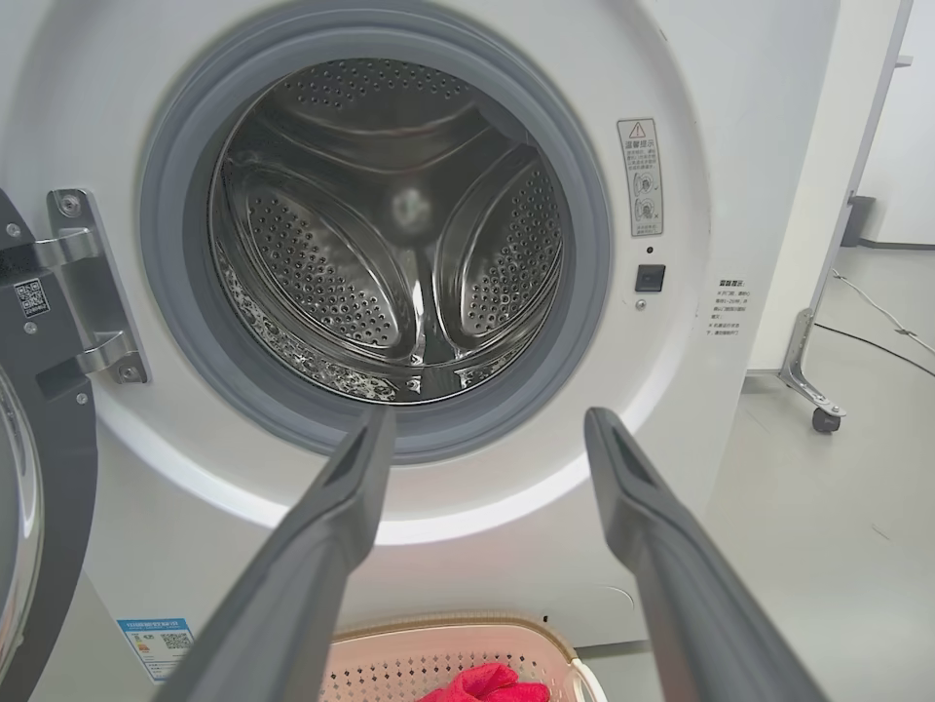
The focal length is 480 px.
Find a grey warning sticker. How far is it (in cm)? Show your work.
Pixel: (638, 133)
Endpoints: (635, 120), (651, 234)
Size in the image = √((651 - 635)² + (234 - 120)²) = 115 px
Physical size ≈ 6.9 cm
Distance = focal length · physical size / size in the image = 480 · 6.9 / 115 = 28.8 cm
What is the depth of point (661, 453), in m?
0.392
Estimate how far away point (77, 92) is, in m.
0.249
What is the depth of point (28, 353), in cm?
25.5
